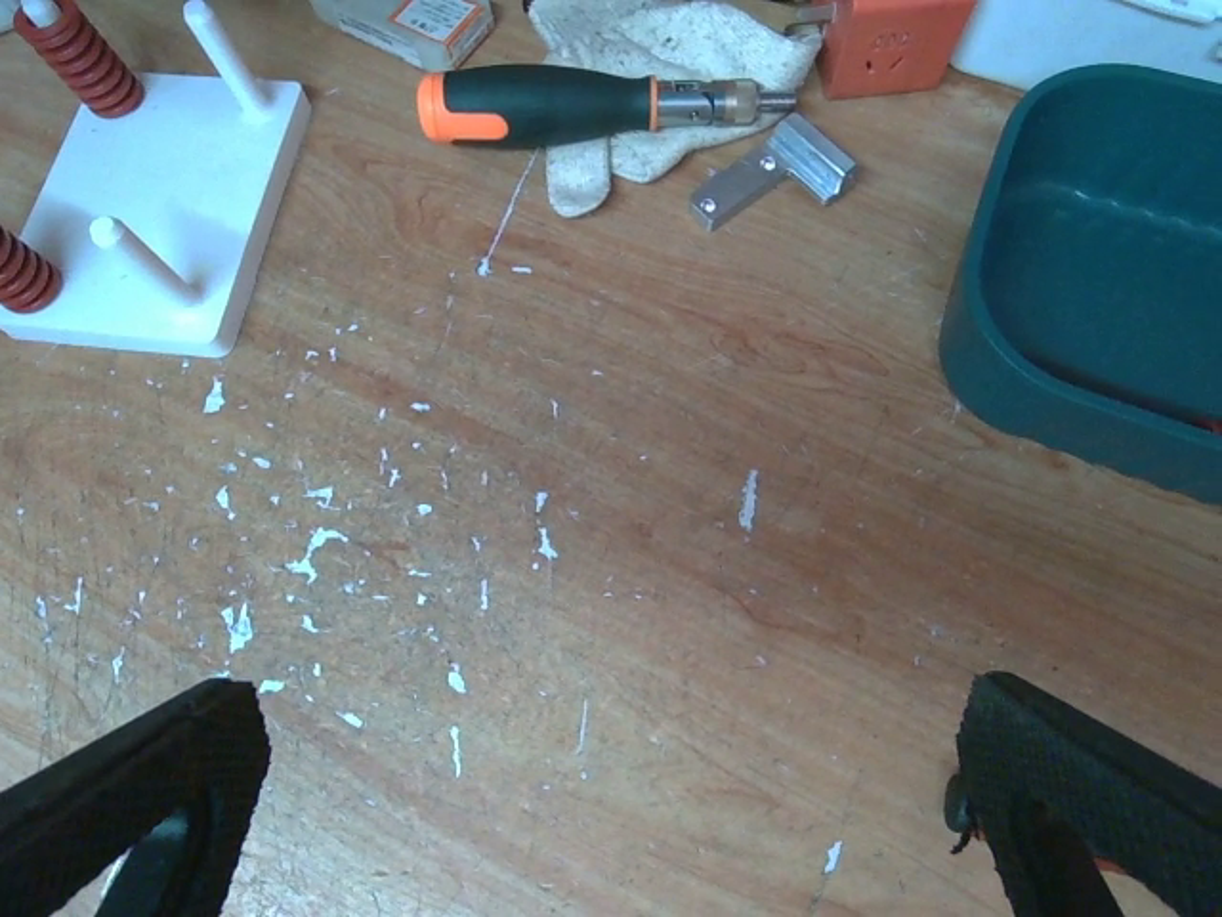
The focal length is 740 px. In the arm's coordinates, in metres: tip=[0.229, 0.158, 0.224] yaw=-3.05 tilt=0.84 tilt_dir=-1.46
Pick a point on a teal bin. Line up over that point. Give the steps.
Teal bin: pixel (1079, 344)
Going straight down, the gripper lands at: (629, 732)
Error right in the picture ≈ 0.208 m
Error up in the picture ≈ 0.165 m
Picture right, in the arm's axes = (cos(yaw), sin(yaw)) = (cos(-3.05), sin(-3.05)) = (-0.996, -0.091)
Picture up, in the arm's axes = (-sin(yaw), cos(yaw)) = (0.091, -0.996)
Move = error right × picture right + error up × picture up = 0.208 × (-0.996, -0.091) + 0.165 × (0.091, -0.996) = (-0.192, -0.183) m
New position = tip + move = (0.229, 0.158) + (-0.192, -0.183) = (0.037, -0.025) m
Length of the move = √((-0.192)² + (-0.183)²) = 0.265 m
Already lined up (within 0.02 m)? 0.265 ≥ 0.02, so no
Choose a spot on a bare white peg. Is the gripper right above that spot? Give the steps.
Bare white peg: pixel (107, 230)
Going straight down, the gripper lands at: (629, 732)
Error right in the picture ≈ -0.207 m
Error up in the picture ≈ 0.187 m
Picture right, in the arm's axes = (cos(yaw), sin(yaw)) = (cos(-3.05), sin(-3.05)) = (-0.996, -0.091)
Picture up, in the arm's axes = (-sin(yaw), cos(yaw)) = (0.091, -0.996)
Move = error right × picture right + error up × picture up = -0.207 × (-0.996, -0.091) + 0.187 × (0.091, -0.996) = (0.223, -0.167) m
New position = tip + move = (0.229, 0.158) + (0.223, -0.167) = (0.452, -0.009) m
Length of the move = √(0.223² + (-0.167)²) = 0.279 m
Lined up (within 0.02 m)? 0.279 ≥ 0.02, so no
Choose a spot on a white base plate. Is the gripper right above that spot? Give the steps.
White base plate: pixel (188, 172)
Going straight down, the gripper lands at: (629, 732)
Error right in the picture ≈ -0.224 m
Error up in the picture ≈ 0.268 m
Picture right, in the arm's axes = (cos(yaw), sin(yaw)) = (cos(-3.05), sin(-3.05)) = (-0.996, -0.091)
Picture up, in the arm's axes = (-sin(yaw), cos(yaw)) = (0.091, -0.996)
Move = error right × picture right + error up × picture up = -0.224 × (-0.996, -0.091) + 0.268 × (0.091, -0.996) = (0.247, -0.247) m
New position = tip + move = (0.229, 0.158) + (0.247, -0.247) = (0.476, -0.089) m
Length of the move = √(0.247² + (-0.247)²) = 0.349 m
Lined up (within 0.02 m)? 0.349 ≥ 0.02, so no
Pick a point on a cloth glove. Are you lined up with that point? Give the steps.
Cloth glove: pixel (669, 39)
Going straight down, the gripper lands at: (629, 732)
Error right in the picture ≈ 0.025 m
Error up in the picture ≈ 0.342 m
Picture right, in the arm's axes = (cos(yaw), sin(yaw)) = (cos(-3.05), sin(-3.05)) = (-0.996, -0.091)
Picture up, in the arm's axes = (-sin(yaw), cos(yaw)) = (0.091, -0.996)
Move = error right × picture right + error up × picture up = 0.025 × (-0.996, -0.091) + 0.342 × (0.091, -0.996) = (0.006, -0.343) m
New position = tip + move = (0.229, 0.158) + (0.006, -0.343) = (0.235, -0.185) m
Length of the move = √(0.006² + (-0.343)²) = 0.343 m
Lined up (within 0.02 m)? 0.343 ≥ 0.02, so no
